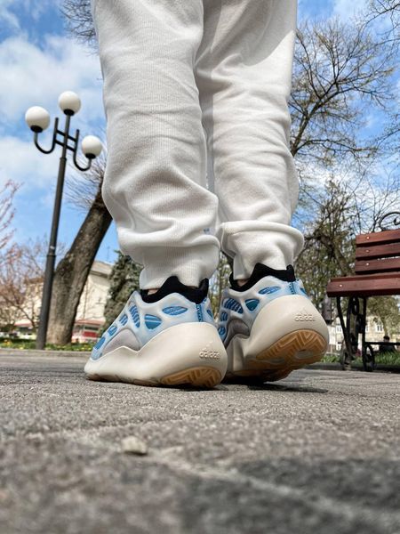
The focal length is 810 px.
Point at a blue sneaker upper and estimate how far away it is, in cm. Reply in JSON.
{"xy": [149, 320], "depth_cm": 93.9}
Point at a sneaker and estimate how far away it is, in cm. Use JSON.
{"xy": [161, 340], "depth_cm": 91.0}
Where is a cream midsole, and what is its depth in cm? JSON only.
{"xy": [164, 354], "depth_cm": 89.4}
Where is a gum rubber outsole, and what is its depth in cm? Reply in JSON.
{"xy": [173, 378], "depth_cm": 89.3}
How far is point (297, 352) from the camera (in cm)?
96.6
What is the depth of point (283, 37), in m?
1.175
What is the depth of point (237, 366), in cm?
102.6
